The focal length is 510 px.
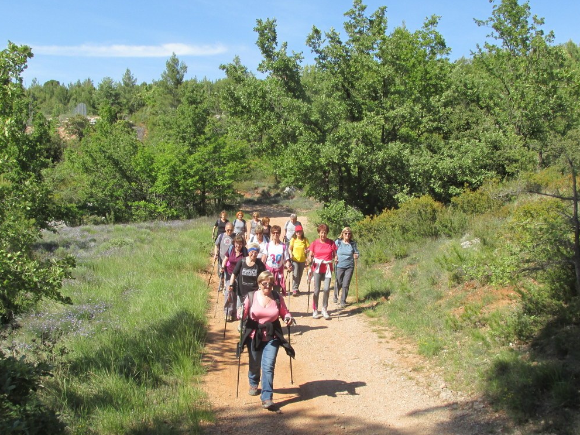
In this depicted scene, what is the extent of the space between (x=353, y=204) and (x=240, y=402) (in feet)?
45.6

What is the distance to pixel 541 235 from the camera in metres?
7.16

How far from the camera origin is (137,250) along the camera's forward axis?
1658cm

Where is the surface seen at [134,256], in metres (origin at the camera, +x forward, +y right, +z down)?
(15.39, -4.68, 1.17)

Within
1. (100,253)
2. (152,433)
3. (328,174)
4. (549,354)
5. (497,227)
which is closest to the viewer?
(152,433)

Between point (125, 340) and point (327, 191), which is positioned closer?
point (125, 340)

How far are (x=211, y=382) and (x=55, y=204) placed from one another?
9094mm

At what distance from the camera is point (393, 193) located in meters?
18.7

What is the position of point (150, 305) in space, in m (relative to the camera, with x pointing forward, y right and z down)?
(9.85, -2.69, 1.70)

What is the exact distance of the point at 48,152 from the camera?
4970 cm

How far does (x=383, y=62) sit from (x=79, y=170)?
60.4 ft

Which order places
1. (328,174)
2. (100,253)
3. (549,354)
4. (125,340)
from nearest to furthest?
(549,354)
(125,340)
(100,253)
(328,174)

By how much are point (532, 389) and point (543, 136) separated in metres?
17.4

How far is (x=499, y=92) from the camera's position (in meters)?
21.7

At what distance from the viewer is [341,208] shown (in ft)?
61.1

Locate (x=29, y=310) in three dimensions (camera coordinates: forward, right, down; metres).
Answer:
(10.01, -5.10, 1.82)

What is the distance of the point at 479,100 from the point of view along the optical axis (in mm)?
22053

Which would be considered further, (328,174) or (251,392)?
(328,174)

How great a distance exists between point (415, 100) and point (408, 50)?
15.6 feet

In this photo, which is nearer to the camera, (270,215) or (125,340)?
(125,340)

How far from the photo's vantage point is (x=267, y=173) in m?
40.0

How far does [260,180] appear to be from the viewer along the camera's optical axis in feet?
157

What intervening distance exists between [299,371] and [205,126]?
29.2m
